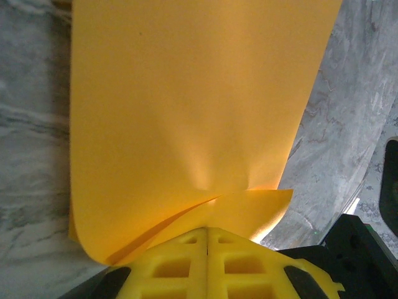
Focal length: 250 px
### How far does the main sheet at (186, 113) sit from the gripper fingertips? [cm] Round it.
5

